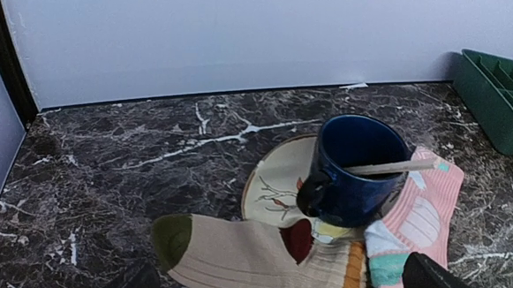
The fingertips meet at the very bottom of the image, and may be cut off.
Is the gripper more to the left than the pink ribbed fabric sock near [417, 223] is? Yes.
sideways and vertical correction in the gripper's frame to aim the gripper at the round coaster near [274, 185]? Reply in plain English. The alignment correction needed for the round coaster near [274, 185] in the gripper's own frame is 0.3 cm left and 11.6 cm down.
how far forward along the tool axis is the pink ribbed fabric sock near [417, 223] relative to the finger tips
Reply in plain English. The approach depth from the fingertips to the pink ribbed fabric sock near [417, 223] is about 13.7 cm.
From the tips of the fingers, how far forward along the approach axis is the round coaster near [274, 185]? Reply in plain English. Counting only the direction the gripper points, the round coaster near [274, 185] is ahead of the jaw tips by 20.8 cm.
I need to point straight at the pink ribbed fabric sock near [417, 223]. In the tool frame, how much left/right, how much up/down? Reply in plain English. To line the gripper up with the pink ribbed fabric sock near [417, 223] in its own frame, it should move 13.6 cm right and 11.6 cm down.
